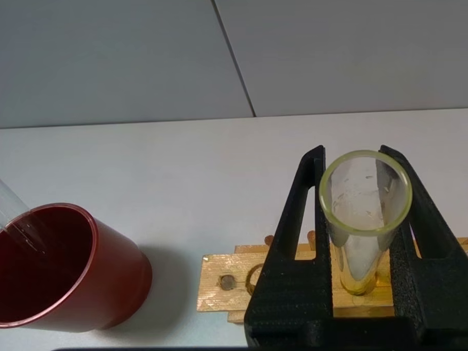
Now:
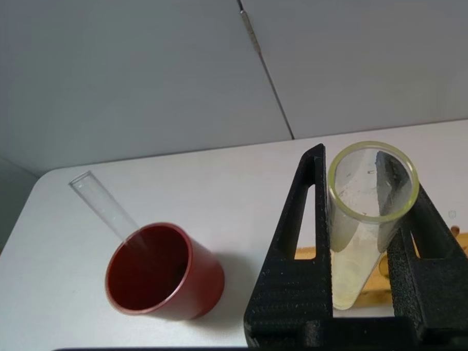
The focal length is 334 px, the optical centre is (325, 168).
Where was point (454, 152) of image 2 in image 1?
[439, 145]
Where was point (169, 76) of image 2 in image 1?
[96, 17]
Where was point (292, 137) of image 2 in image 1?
[253, 115]
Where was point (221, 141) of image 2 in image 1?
[169, 112]
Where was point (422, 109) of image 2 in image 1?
[407, 91]
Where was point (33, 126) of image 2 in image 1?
out of view
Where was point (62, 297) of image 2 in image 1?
out of view
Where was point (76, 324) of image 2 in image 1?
out of view
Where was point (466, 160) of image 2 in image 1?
[453, 155]
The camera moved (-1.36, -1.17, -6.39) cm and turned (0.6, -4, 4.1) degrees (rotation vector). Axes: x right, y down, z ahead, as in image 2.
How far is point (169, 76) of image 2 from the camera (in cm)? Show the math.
Match in image 1: (96, 17)
Lens distortion: small
With the camera's turn undone = (96, 17) rotated by (-0.6, 4, -4.1) degrees = (120, 43)
Shift in x = 120 - 169 = -49 px
Pixels from centre = 120 - 325 = -205 px
Depth = (focal length * move right - pixels from centre * move ahead) / shift = (334 * (-1.36) - (-205) * (-6.39)) / (-49) = (-454.24 - 1309.95) / (-49) = -1764.19 / (-49) = 36.0 cm
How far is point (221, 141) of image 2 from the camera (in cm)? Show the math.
Match in image 1: (169, 112)
Lens distortion: small
With the camera's turn undone = (169, 112) rotated by (-0.6, 4, -4.1) degrees = (193, 127)
Shift in x = 193 - 221 = -28 px
Pixels from centre = 193 - 325 = -132 px
Depth = (focal length * move right - pixels from centre * move ahead) / shift = (334 * (-1.36) - (-132) * (-6.39)) / (-28) = (-454.24 - 843.48) / (-28) = -1297.72 / (-28) = 46.3 cm
